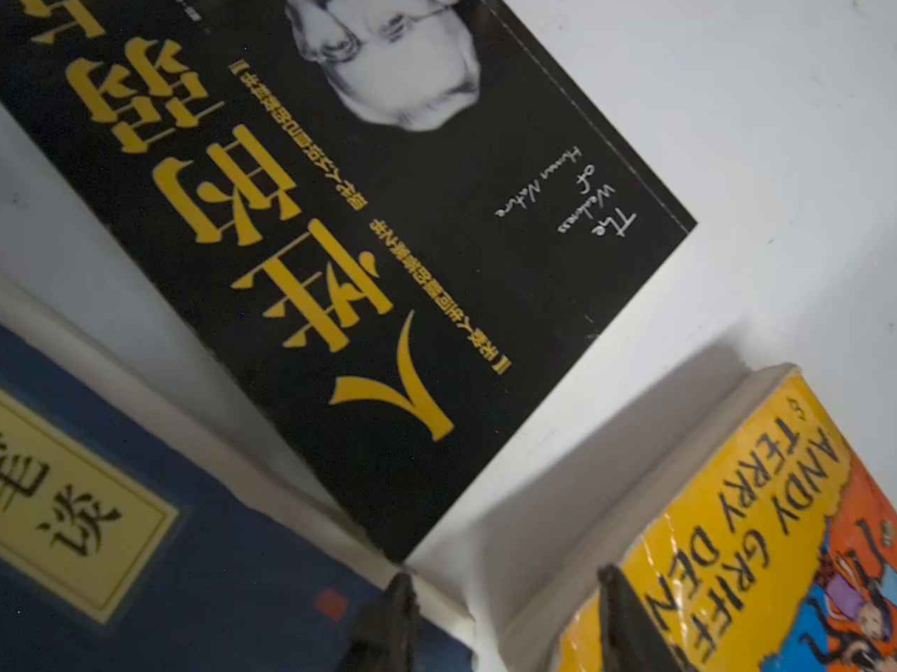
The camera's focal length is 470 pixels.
Gripper's leading side when heading for the blue book, camera view: right or left?
A) left
B) right
-> A
Relative to the blue book, is the camera's pointing error a rightward one?
A) no
B) yes
-> B
